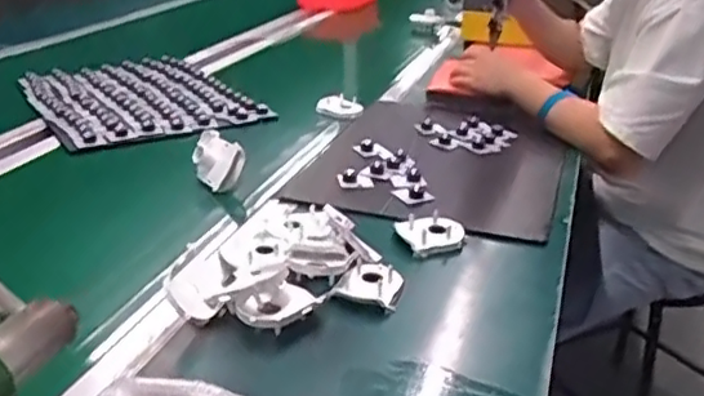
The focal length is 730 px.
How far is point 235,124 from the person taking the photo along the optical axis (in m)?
1.22

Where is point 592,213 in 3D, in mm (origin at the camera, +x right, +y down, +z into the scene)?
(427, 27, 1302)

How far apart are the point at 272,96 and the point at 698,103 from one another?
105.0 cm

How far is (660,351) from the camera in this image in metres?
1.64

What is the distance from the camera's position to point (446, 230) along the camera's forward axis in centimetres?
86.6

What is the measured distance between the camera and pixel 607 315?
1307mm

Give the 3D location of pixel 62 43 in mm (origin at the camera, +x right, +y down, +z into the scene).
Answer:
(-623, -333, 1562)

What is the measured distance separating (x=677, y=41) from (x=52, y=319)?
3.710ft

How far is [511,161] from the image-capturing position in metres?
1.11

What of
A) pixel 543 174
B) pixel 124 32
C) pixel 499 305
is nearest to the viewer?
pixel 499 305

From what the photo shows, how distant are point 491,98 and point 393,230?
1.597ft

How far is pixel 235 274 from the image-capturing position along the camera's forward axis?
0.78 meters

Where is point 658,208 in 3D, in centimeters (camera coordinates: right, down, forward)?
(52.0, 1.7, 124.5)

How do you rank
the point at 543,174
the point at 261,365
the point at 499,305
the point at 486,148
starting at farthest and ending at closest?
the point at 486,148, the point at 543,174, the point at 499,305, the point at 261,365

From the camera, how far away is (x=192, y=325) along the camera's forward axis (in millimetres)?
722

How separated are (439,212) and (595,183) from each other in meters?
0.51

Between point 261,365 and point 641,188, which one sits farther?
point 641,188

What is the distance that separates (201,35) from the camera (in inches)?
65.08

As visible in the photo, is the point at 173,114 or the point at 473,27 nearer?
the point at 173,114

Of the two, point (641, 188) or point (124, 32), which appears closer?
point (641, 188)

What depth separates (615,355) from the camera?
1.66 m

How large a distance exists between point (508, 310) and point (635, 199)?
0.55m

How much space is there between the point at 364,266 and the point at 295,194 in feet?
0.64
